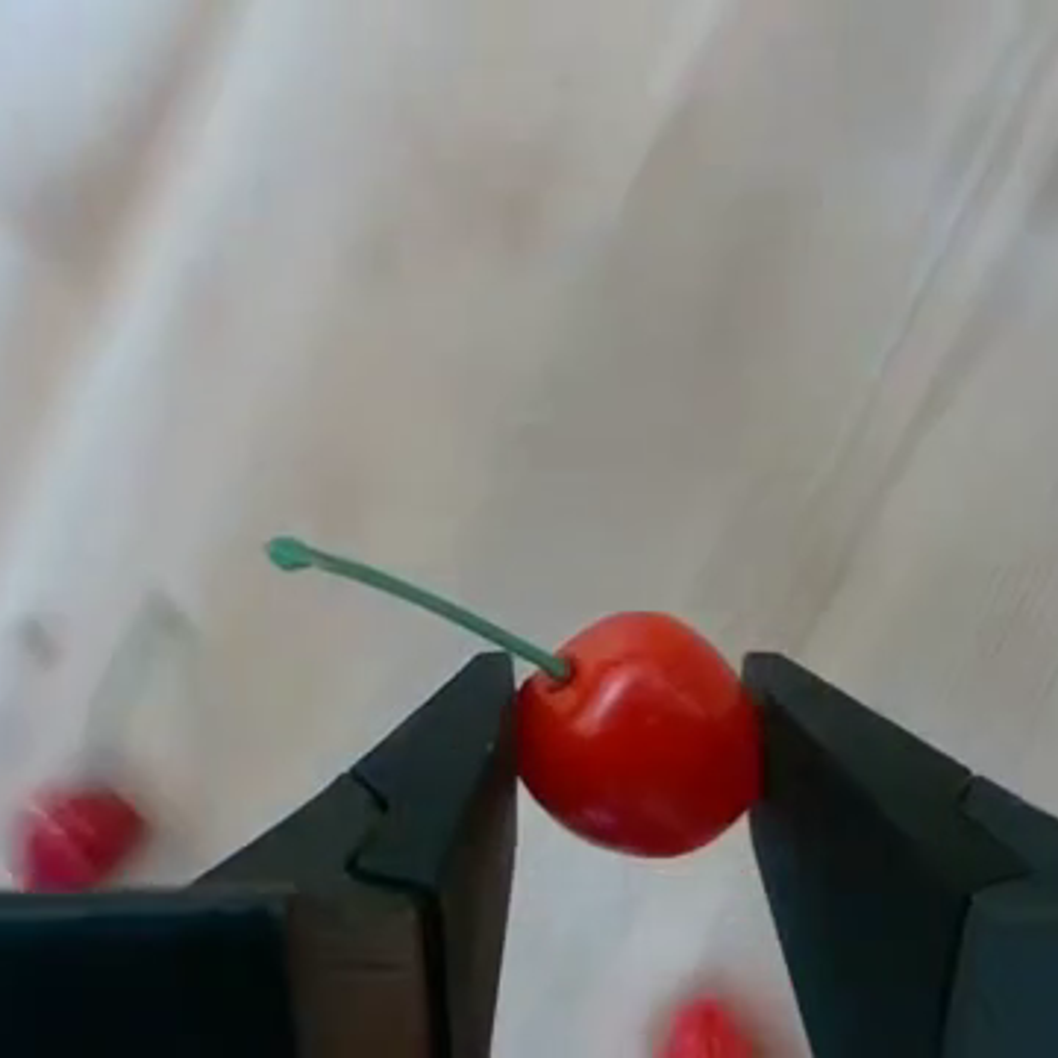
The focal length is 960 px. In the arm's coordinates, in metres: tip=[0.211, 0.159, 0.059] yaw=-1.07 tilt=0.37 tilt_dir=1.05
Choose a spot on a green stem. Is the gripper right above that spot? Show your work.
Green stem: pixel (295, 556)
Going straight down, the gripper lands at: (647, 703)
Error right in the picture ≈ -0.076 m
Error up in the picture ≈ 0.013 m
Picture right, in the arm's axes = (cos(yaw), sin(yaw)) = (cos(-1.07), sin(-1.07)) = (0.480, -0.877)
Picture up, in the arm's axes = (-sin(yaw), cos(yaw)) = (0.877, 0.480)
Move = error right × picture right + error up × picture up = -0.076 × (0.480, -0.877) + 0.013 × (0.877, 0.480) = (-0.025, 0.073) m
Target = tip + move = (0.211, 0.159) + (-0.025, 0.073) = (0.186, 0.232) m
Distance to move = √((-0.025)² + 0.073²) = 0.077 m
Lined up (within 0.02 m)? 0.077 ≥ 0.02, so no
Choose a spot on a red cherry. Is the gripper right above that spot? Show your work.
Red cherry: pixel (86, 824)
Going straight down, the gripper lands at: (647, 703)
Error right in the picture ≈ -0.119 m
Error up in the picture ≈ -0.041 m
Picture right, in the arm's axes = (cos(yaw), sin(yaw)) = (cos(-1.07), sin(-1.07)) = (0.480, -0.877)
Picture up, in the arm's axes = (-sin(yaw), cos(yaw)) = (0.877, 0.480)
Move = error right × picture right + error up × picture up = -0.119 × (0.480, -0.877) + (-0.041) × (0.877, 0.480) = (-0.093, 0.085) m
Target = tip + move = (0.211, 0.159) + (-0.093, 0.085) = (0.118, 0.244) m
Distance to move = √((-0.093)² + 0.085²) = 0.126 m
Lined up (within 0.02 m)? 0.126 ≥ 0.02, so no
